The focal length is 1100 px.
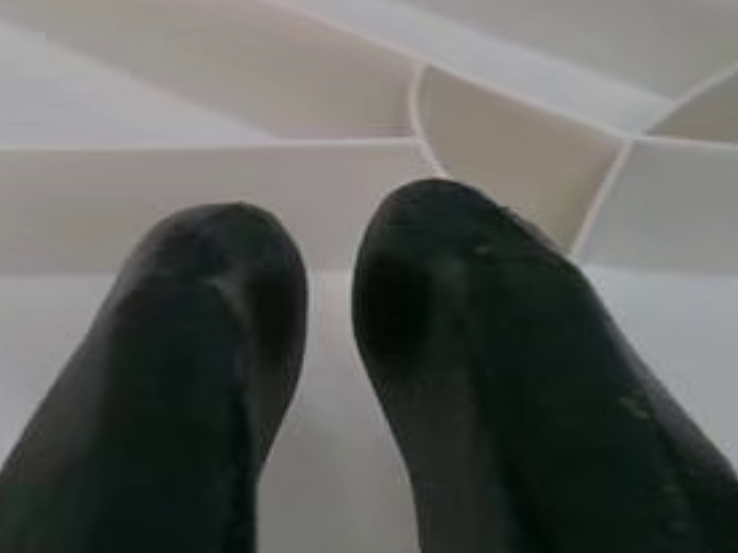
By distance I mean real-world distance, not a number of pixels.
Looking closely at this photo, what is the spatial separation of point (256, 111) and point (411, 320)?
4.83 inches

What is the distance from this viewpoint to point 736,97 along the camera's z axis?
7.48 inches

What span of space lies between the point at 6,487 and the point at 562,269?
4.0 centimetres

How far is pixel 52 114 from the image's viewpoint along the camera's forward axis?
0.634 ft

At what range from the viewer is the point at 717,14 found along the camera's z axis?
198mm

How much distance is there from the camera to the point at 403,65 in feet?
0.624

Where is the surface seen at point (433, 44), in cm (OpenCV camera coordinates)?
(1.3, -4.6, 21.7)

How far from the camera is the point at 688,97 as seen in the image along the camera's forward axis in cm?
18.7

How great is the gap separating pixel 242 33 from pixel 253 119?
16mm

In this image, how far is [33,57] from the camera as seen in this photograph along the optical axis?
208mm

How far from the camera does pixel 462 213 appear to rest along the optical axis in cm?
8.8

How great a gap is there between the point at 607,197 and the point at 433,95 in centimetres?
3.4

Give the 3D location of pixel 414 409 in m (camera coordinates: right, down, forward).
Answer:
(0.003, 0.010, 0.087)

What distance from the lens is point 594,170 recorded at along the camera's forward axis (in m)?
0.189

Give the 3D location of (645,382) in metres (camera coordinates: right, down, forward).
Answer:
(0.017, 0.006, 0.073)

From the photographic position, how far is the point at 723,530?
6.5 cm
